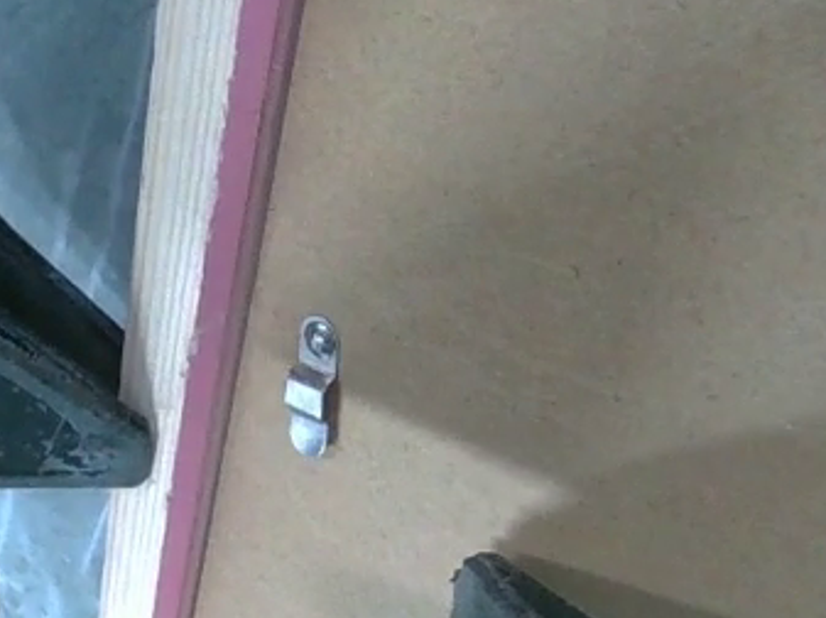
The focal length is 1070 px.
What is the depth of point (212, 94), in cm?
14.8
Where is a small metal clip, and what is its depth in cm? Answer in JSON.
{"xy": [312, 378], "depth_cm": 16.5}
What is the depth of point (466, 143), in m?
0.13
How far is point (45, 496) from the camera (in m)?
0.26
